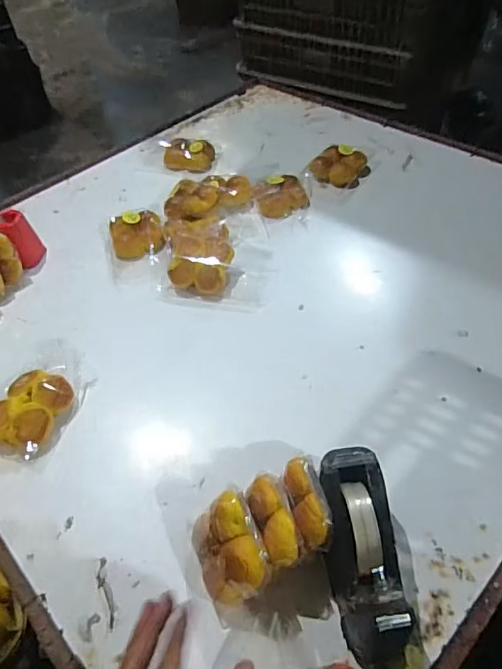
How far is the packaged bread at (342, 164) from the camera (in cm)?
110.2
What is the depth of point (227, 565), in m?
0.542
